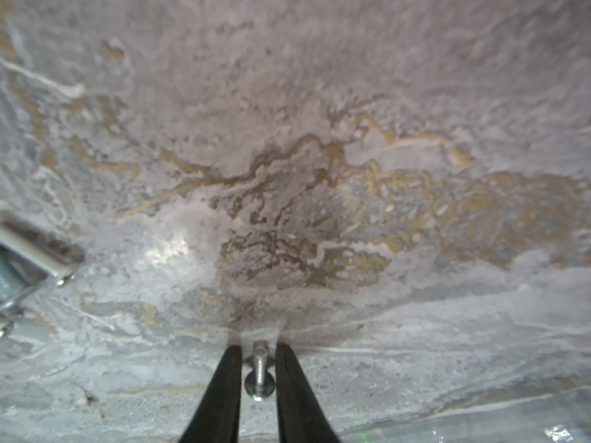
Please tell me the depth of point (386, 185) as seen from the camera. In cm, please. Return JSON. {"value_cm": 6.6}
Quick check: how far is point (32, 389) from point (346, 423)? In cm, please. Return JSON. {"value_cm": 14.9}
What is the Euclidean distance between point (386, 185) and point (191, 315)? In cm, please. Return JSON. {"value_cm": 7.2}
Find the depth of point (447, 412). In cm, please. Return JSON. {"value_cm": 13.3}
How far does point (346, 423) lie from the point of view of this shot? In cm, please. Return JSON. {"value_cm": 13.2}
